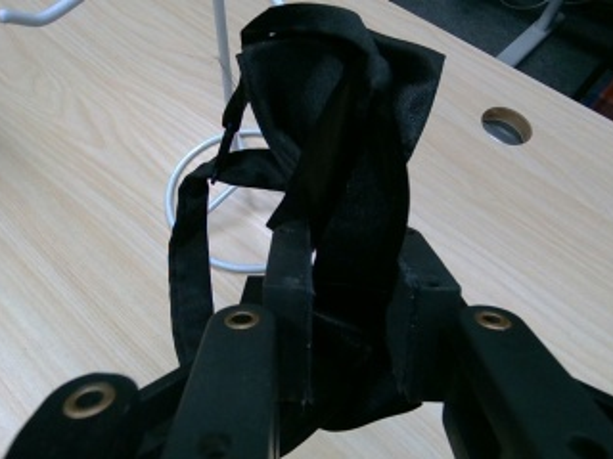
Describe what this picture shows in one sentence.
A black gripper holds a piece of black fabric with straps in front of a white wire stand on a light wood-grain desk.
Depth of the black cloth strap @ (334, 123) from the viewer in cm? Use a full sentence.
The estimated depth of the black cloth strap @ (334, 123) from the camera is 8.5 centimetres.
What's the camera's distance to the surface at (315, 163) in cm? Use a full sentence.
In this image, the depth of the surface at (315, 163) is roughly 9.2 centimetres.
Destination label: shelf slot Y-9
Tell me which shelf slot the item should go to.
The item should go to shelf slot Y-9.
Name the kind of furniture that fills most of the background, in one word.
Desk
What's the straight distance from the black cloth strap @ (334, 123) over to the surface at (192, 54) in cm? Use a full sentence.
The direct distance between the black cloth strap @ (334, 123) and the surface at (192, 54) works out to 39.0 centimetres.
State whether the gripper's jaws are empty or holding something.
Holding something
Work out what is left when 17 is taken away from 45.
28
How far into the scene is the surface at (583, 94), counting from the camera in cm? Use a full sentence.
Seen from the camera, the surface at (583, 94) lies at a depth of 102.9 centimetres.
